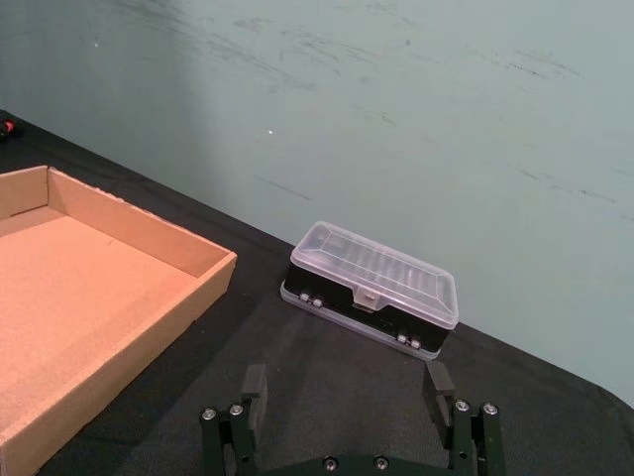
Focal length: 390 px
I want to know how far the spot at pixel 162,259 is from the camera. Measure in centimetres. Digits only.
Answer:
35.2
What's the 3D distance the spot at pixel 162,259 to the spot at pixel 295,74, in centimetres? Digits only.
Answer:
43.1
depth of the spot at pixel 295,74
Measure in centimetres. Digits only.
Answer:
65.0
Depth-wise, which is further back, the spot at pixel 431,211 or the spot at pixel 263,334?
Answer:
spot at pixel 431,211
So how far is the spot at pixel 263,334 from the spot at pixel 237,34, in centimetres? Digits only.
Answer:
55.6
